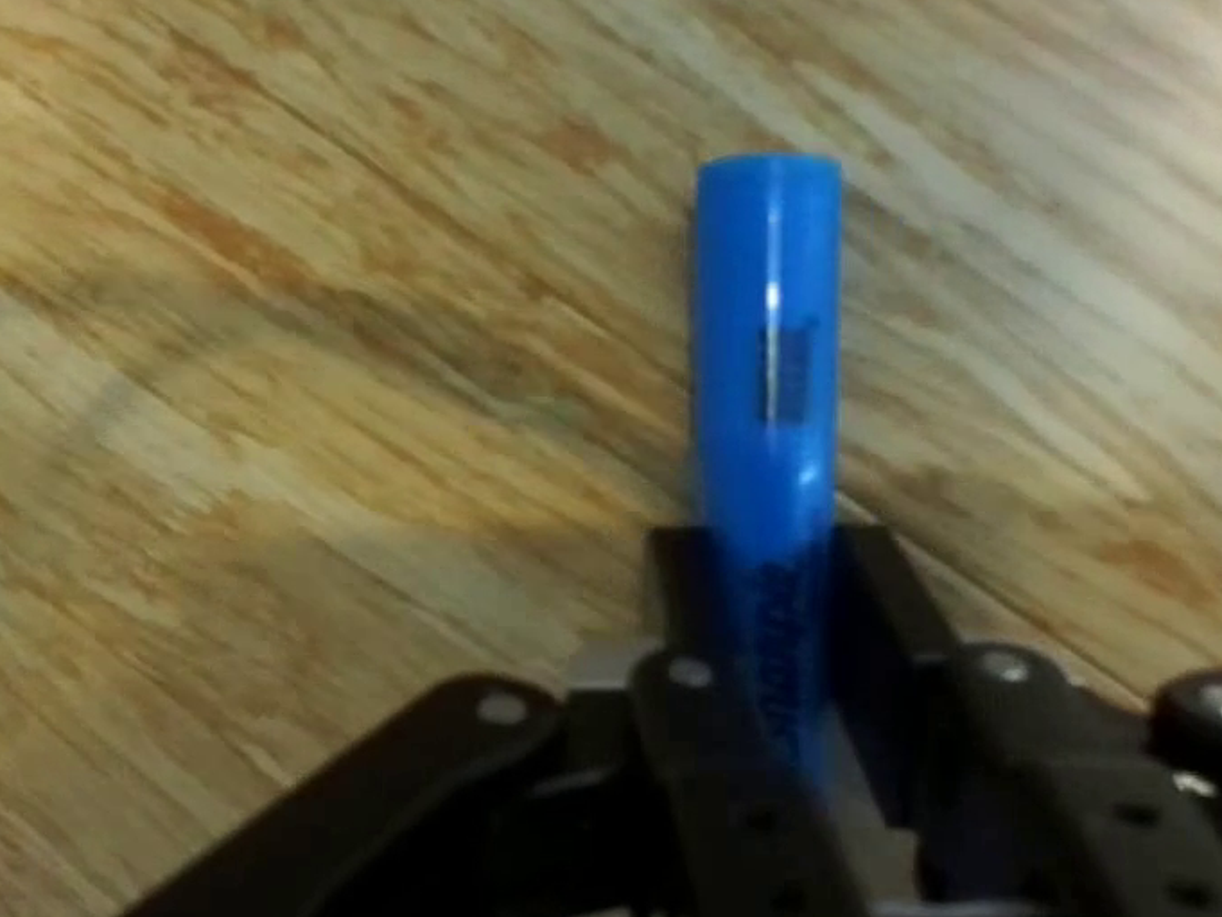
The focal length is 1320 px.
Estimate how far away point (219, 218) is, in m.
0.197
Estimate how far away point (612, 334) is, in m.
0.183
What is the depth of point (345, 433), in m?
0.192
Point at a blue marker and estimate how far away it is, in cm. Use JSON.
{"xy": [768, 196], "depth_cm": 15.5}
